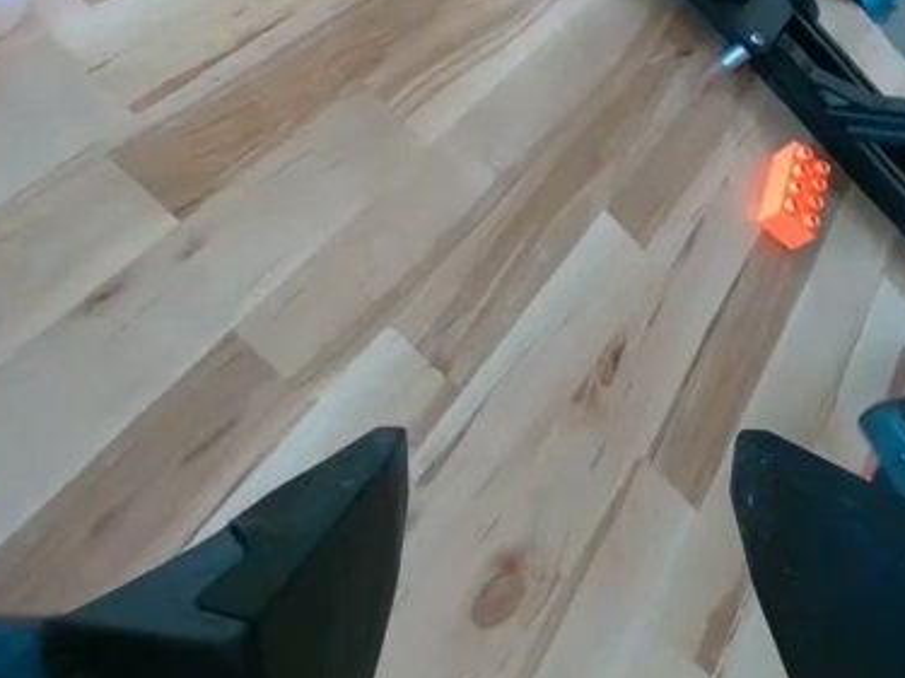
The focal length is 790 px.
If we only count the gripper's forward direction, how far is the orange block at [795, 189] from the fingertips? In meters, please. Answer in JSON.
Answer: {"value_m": 0.388}
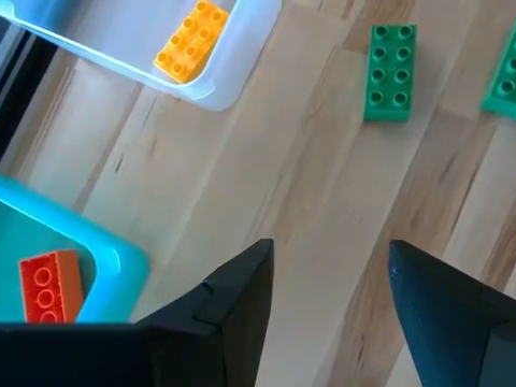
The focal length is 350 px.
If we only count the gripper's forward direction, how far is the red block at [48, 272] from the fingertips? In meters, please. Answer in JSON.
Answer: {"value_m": 0.126}
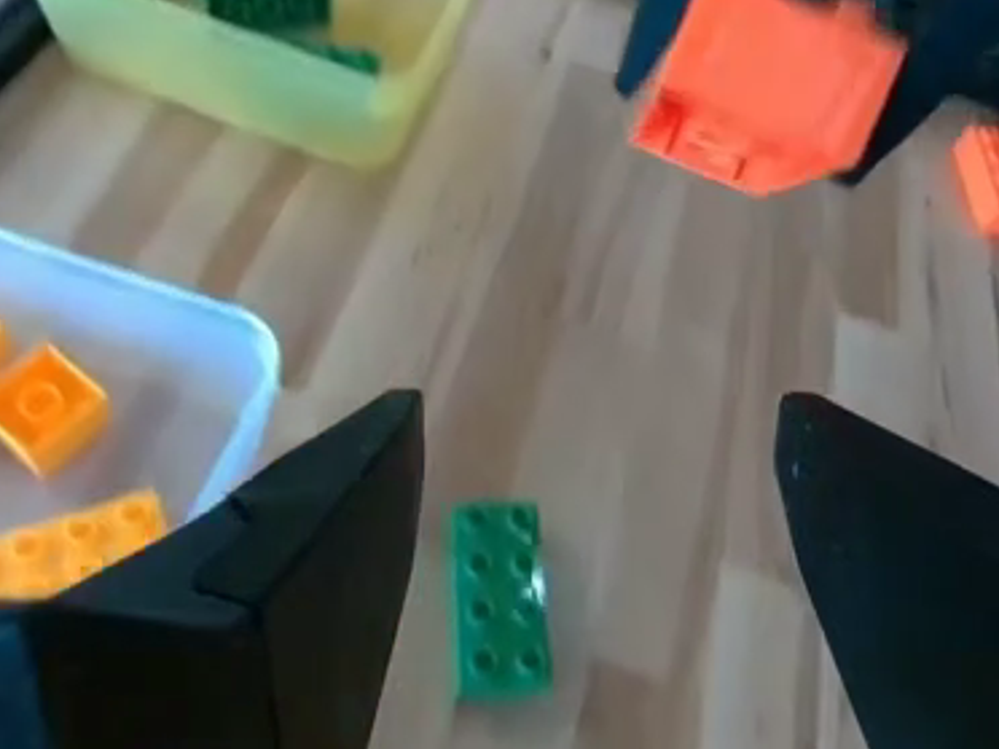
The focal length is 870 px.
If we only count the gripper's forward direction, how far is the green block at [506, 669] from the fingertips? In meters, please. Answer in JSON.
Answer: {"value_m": 0.129}
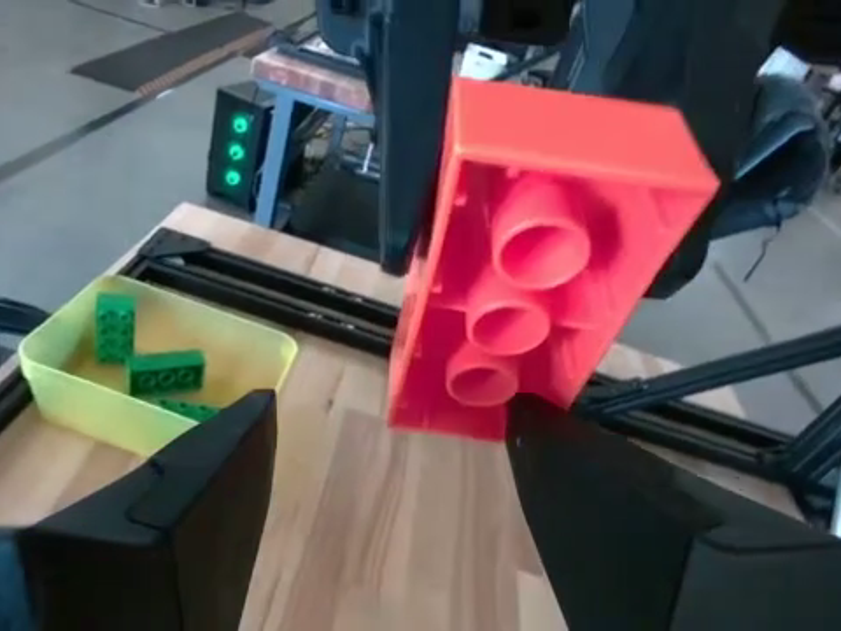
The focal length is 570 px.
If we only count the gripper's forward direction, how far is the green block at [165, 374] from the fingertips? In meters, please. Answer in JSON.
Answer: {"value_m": 0.333}
